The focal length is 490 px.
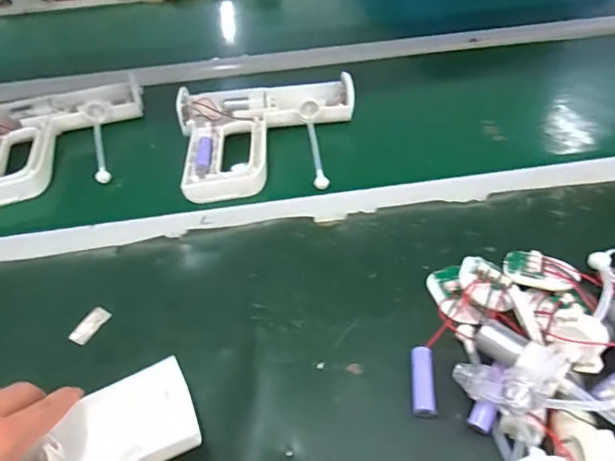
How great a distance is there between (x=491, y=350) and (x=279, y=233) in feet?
0.720

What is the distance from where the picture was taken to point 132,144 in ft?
2.081

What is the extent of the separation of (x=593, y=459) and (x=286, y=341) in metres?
0.216

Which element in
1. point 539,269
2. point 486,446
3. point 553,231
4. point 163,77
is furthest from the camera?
point 163,77

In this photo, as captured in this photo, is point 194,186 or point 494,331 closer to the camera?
point 494,331

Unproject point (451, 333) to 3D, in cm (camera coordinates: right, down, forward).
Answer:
(11.5, 8.2, 39.1)

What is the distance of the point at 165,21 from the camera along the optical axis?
1005 mm

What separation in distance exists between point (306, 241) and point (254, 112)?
8.82 inches

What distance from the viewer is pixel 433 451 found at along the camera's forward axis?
334 mm

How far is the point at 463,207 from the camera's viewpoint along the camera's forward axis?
487 mm

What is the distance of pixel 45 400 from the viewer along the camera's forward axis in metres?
0.311

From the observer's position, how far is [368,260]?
0.452 m

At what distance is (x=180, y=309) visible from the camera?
1.407 feet

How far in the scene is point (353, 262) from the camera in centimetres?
45.0

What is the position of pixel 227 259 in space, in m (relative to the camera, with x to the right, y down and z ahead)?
(-0.074, 0.027, 0.456)

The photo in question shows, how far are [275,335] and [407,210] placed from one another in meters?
0.189

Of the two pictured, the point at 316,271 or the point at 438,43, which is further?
the point at 438,43

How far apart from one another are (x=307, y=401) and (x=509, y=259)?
0.217 m

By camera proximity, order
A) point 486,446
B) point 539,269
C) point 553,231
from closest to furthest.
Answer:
1. point 486,446
2. point 539,269
3. point 553,231

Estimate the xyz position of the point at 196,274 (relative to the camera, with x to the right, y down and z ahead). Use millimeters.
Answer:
(-102, 40, 452)

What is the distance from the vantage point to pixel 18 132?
606 mm

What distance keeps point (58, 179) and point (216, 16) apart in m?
0.600

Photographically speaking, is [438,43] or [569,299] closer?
[569,299]
